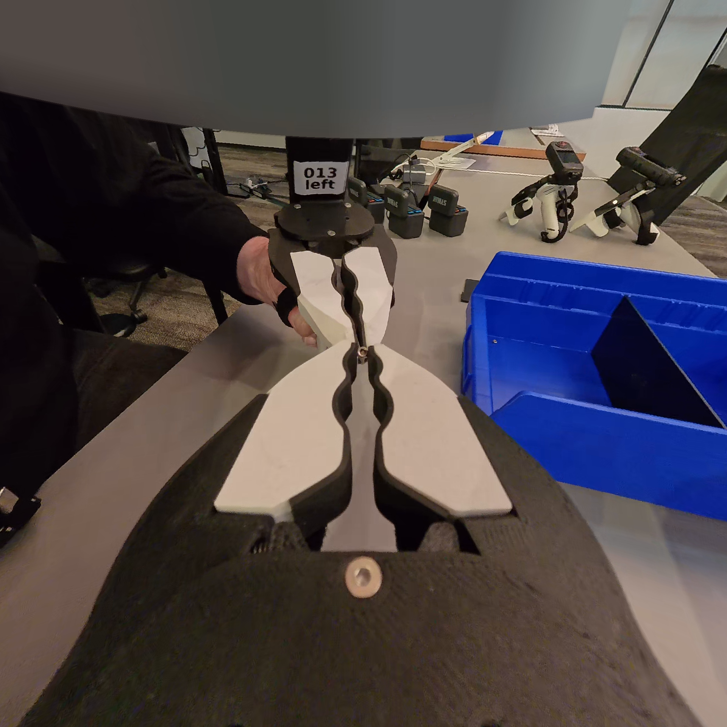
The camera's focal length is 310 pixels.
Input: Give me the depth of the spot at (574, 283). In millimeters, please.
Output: 327
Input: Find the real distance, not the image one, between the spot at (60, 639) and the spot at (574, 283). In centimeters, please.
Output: 48.7
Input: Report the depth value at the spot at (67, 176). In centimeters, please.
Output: 28.0
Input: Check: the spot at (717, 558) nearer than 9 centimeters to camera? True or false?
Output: False.
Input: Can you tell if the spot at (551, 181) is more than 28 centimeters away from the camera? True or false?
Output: True.
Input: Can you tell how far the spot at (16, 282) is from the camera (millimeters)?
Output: 233
